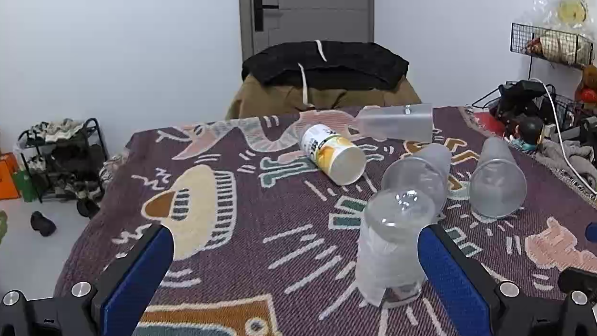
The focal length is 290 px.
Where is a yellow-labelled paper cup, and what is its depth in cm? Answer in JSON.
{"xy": [334, 152], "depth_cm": 41.9}
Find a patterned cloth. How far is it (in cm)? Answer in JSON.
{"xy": [244, 267], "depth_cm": 29.4}
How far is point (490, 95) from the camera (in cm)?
99.8
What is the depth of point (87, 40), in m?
1.453
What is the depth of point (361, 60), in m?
0.830
